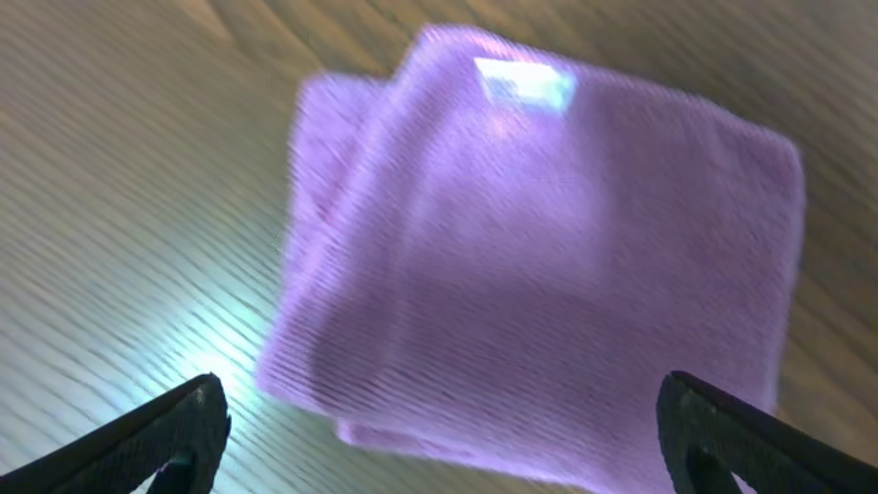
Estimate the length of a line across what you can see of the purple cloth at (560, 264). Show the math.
Physical span ≈ 18.9 cm
Edges: (291, 212), (788, 309)
Apparent span = √((788 - 291)² + (309 - 212)²) = 506 px
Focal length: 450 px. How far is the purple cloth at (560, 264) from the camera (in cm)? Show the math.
Distance = focal length · physical span / apparent span = 450 · 18.9 / 506 = 16.8 cm
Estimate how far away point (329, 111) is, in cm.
16.5
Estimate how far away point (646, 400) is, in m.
0.157
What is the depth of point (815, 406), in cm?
16.9
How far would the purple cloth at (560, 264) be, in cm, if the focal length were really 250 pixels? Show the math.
Distance = focal length · physical span / apparent span = 250 · 18.9 / 506 = 9.3 cm
